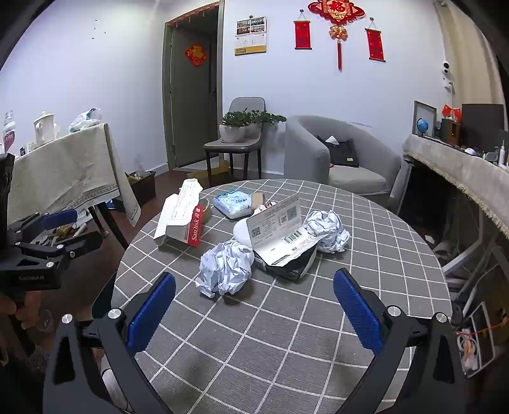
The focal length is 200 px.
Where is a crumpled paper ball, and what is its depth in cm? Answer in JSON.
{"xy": [226, 267], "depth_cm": 17.3}
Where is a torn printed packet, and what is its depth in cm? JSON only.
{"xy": [280, 235], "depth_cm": 23.5}
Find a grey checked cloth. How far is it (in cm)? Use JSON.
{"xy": [366, 255], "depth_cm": 23.4}
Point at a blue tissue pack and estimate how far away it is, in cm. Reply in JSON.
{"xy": [232, 200], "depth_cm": 32.2}
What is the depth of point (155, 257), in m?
0.230
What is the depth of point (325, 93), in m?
1.306
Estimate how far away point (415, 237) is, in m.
0.260
